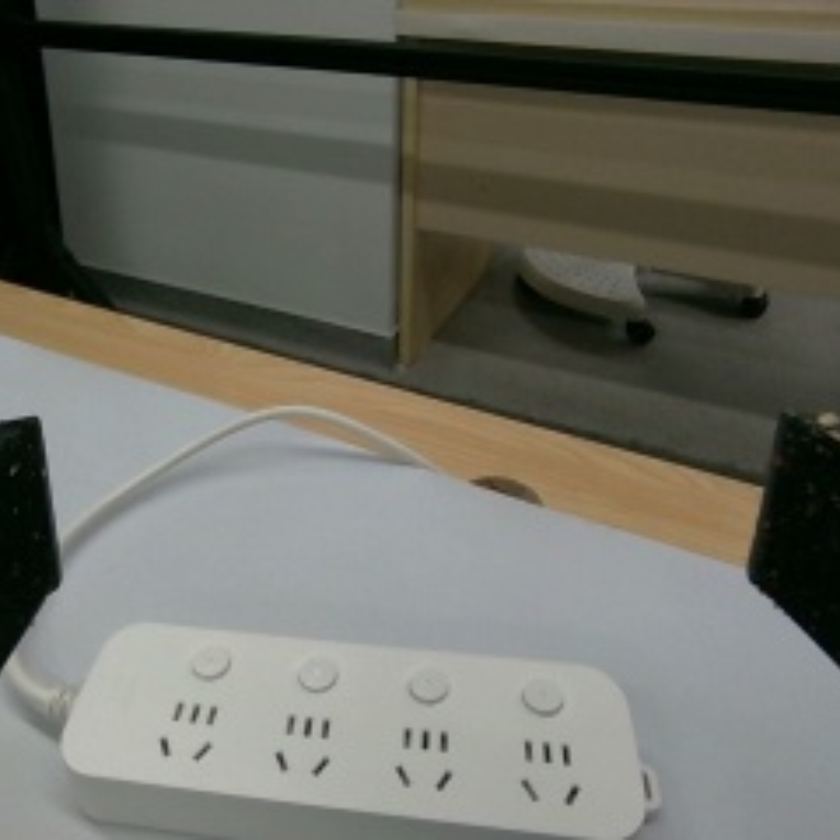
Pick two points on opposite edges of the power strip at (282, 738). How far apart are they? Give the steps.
Real size ≈ 20.5 cm
Edge pixels: (72, 718), (647, 774)
Apparent size = √((647 − 72)² + (774 − 718)²) = 578 px
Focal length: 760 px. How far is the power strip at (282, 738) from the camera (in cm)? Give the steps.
Distance from the camera = focal length × real size / apparent size = 760 × 20.5 / 578 = 27.0 cm
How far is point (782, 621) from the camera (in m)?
0.347
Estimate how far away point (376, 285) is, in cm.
164.9
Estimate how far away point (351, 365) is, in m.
1.773
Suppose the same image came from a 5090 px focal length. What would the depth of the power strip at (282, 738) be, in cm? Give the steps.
Distance from the camera = focal length × real size / apparent size = 5090 × 20.5 / 578 = 180.5 cm
